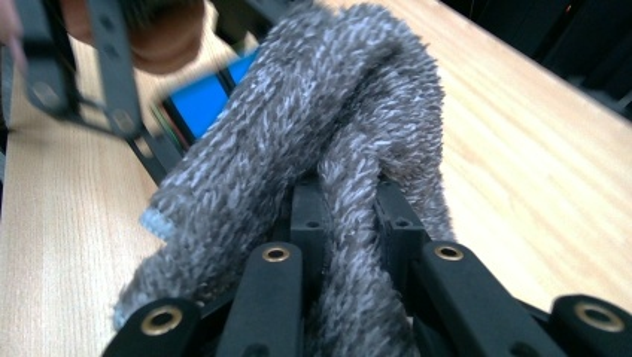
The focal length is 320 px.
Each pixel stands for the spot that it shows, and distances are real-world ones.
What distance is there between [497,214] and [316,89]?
9.29 inches

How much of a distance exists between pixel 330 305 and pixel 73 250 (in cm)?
19.5

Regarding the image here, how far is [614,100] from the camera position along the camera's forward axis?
143.0 cm

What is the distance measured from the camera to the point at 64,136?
25.3 cm

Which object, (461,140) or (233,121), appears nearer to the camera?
(233,121)

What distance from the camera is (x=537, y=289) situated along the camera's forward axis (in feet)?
0.730

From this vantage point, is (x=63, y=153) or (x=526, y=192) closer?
(x=63, y=153)

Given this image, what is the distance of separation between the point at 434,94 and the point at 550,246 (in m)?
0.223

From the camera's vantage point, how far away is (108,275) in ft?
0.625

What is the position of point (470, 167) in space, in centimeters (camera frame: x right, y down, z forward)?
(14.1, -1.1, 29.3)

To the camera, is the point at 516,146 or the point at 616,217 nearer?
the point at 616,217

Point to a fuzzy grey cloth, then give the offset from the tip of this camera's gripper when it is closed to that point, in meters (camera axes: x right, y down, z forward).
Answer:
(328, 149), offset (-0.005, -0.017, -0.019)

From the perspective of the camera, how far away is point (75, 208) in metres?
0.215

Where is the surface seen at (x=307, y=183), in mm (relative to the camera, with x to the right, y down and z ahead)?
(-2, 1, 92)

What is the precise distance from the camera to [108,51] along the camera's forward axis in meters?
0.107

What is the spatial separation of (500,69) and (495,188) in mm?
225

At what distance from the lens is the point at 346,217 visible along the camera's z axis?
8.3cm

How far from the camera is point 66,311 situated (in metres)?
0.175
